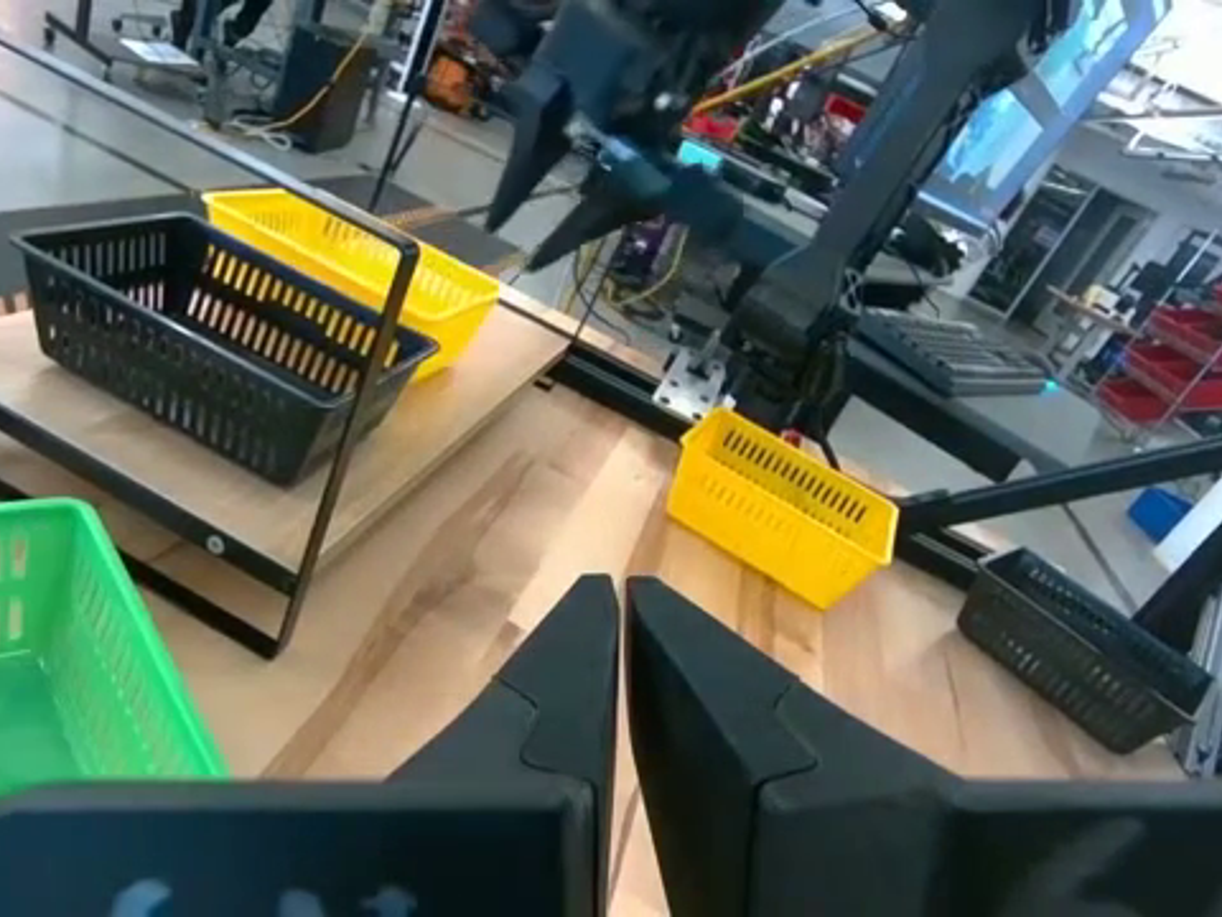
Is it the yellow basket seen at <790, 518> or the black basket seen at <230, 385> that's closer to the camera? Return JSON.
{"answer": "black basket"}
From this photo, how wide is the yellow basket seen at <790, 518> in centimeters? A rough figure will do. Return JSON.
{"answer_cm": 14}
